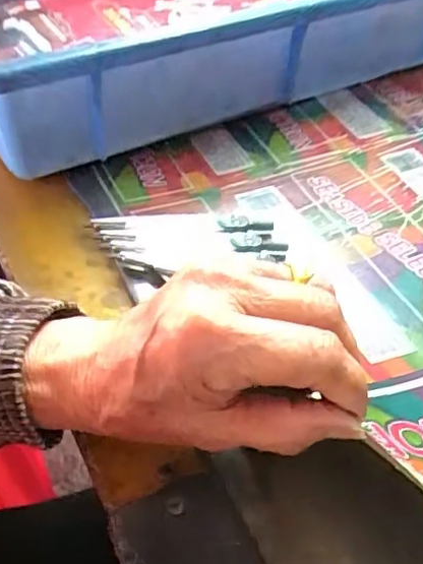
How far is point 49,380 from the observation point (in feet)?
0.783

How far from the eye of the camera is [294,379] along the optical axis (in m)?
0.197

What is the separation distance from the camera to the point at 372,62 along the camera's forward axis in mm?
493

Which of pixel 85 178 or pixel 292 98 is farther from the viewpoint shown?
pixel 292 98

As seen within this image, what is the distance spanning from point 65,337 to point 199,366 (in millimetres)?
81

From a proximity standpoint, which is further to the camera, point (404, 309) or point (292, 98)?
point (292, 98)

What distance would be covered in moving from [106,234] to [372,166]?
0.192 metres

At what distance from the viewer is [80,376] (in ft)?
0.759

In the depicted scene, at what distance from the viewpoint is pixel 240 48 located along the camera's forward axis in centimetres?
40.7

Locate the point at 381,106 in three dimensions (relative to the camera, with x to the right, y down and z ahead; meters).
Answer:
(0.129, -0.129, 0.489)

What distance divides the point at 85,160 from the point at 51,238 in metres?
0.081

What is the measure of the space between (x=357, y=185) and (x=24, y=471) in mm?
570

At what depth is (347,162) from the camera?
0.438 metres

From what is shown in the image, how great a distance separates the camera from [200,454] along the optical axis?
25.6cm

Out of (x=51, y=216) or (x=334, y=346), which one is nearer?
(x=334, y=346)

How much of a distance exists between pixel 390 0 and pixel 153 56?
0.179 m

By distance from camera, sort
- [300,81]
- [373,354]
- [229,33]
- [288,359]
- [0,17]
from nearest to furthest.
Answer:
[288,359], [373,354], [229,33], [300,81], [0,17]

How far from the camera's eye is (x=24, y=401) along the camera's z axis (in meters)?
0.241

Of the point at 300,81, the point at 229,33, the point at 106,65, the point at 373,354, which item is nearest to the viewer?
the point at 373,354

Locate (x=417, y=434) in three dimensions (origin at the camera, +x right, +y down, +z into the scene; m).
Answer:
(0.092, 0.068, 0.263)

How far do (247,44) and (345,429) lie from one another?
0.279 m

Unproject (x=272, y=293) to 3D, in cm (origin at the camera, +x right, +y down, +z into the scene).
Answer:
(2.1, 0.5, 21.3)

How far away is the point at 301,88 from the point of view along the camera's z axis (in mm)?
473
